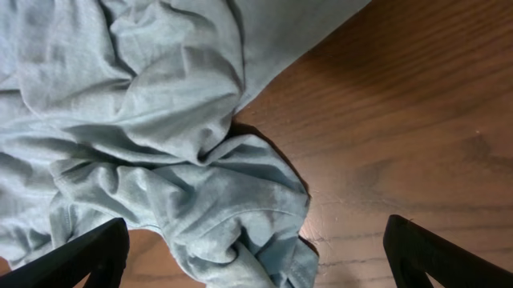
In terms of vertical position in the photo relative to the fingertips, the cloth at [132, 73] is further up.
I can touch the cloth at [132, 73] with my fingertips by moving 10 centimeters to the left, 3 centimeters up and 15 centimeters forward.
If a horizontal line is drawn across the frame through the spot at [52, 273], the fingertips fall above it.
